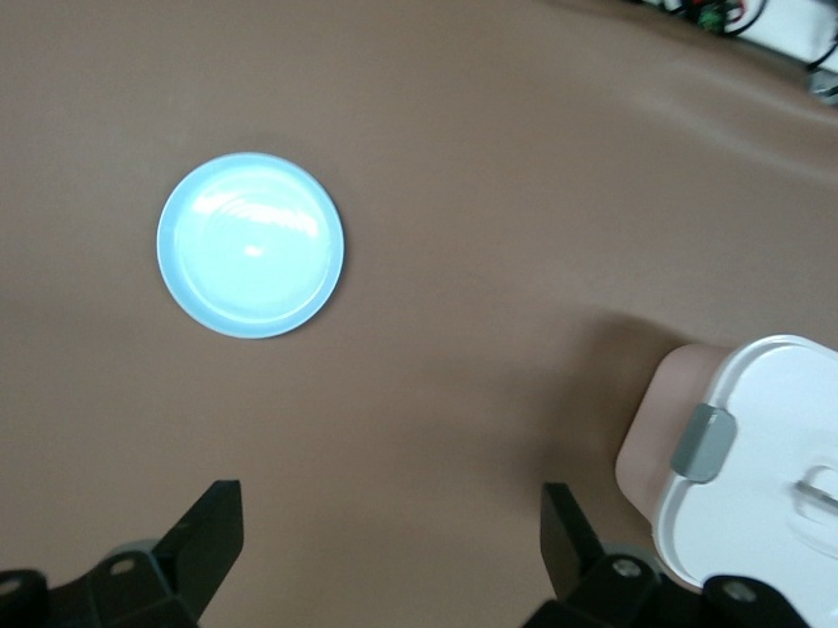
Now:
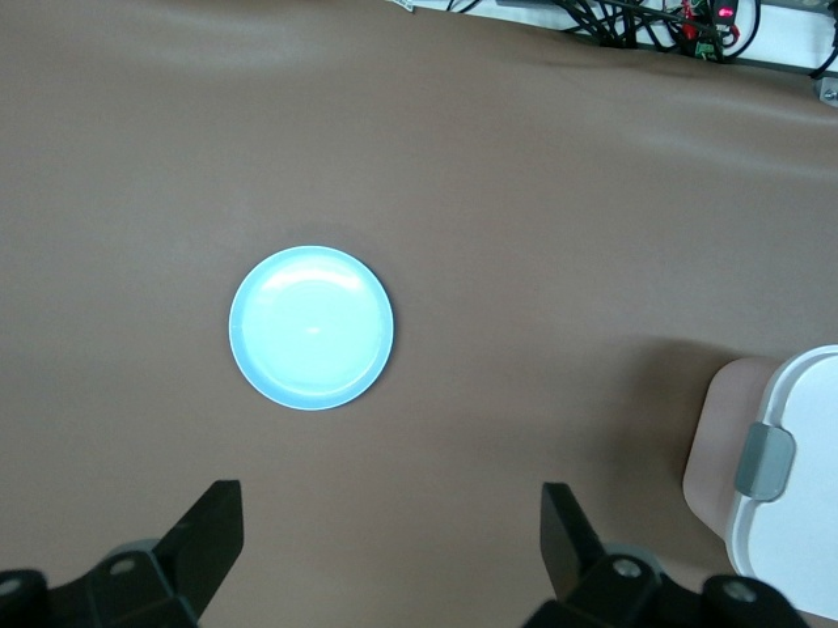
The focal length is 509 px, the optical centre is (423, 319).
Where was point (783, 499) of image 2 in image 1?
[716, 480]
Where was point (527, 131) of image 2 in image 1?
[515, 71]
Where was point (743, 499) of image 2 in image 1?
[676, 479]
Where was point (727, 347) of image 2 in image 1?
[680, 331]
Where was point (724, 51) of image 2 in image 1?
[727, 26]
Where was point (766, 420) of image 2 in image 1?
[712, 402]
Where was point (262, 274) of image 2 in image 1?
[203, 178]
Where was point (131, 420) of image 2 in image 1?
[29, 322]
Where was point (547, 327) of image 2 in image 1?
[506, 284]
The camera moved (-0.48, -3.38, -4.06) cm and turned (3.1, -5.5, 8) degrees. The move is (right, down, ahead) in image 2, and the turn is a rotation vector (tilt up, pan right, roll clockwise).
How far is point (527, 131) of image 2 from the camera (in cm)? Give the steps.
Match in image 1: (515, 71)
Lens distortion: small
Without the rotation = (515, 71) rotated by (-3.1, 5.5, -8) degrees = (530, 86)
Shift in y = 86 - 131 = -45 px
Pixels from centre = 86 - 319 = -233 px
Depth = (focal length * move down - pixels from centre * move ahead) / shift = (509 * (-3.38) - (-233) * (-4.06)) / (-45) = (-1720.42 - 945.98) / (-45) = -2666.4 / (-45) = 59.3 cm
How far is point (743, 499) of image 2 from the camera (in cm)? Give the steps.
Match in image 1: (676, 479)
Lens distortion: small
Without the rotation = (676, 479) rotated by (-3.1, 5.5, -8) degrees = (769, 477)
Shift in x = 769 - 743 = 26 px
Pixels from centre = 769 - 423 = 346 px
Depth = (focal length * move right - pixels from centre * move ahead) / shift = (509 * (-0.48) - 346 * (-4.06)) / 26 = (-244.32 - (-1404.76)) / 26 = 1160.44 / 26 = 44.6 cm
